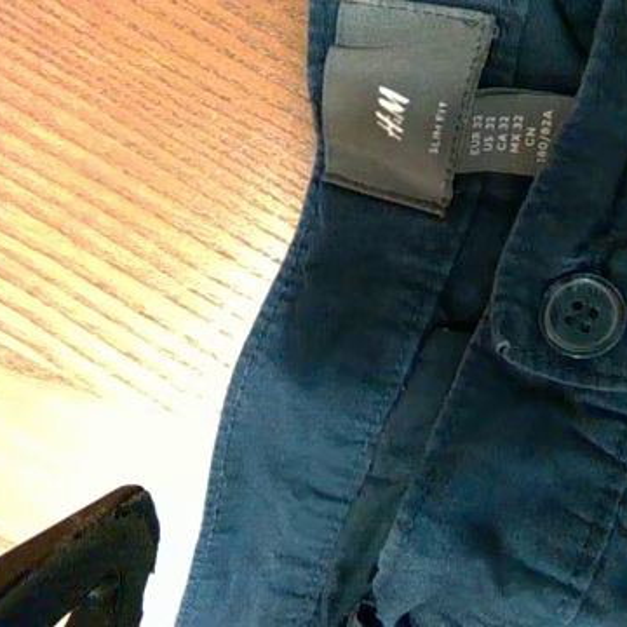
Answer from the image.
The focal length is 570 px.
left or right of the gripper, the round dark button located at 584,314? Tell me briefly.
My answer: right.

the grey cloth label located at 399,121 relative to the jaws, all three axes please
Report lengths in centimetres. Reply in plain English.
0.1 centimeters right, 5.7 centimeters up and 5.1 centimeters forward in the hand's frame.

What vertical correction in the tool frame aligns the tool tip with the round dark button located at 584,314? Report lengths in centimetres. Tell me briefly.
Estimate: 1.9 centimeters up.

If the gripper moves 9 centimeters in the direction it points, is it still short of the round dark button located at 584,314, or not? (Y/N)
N

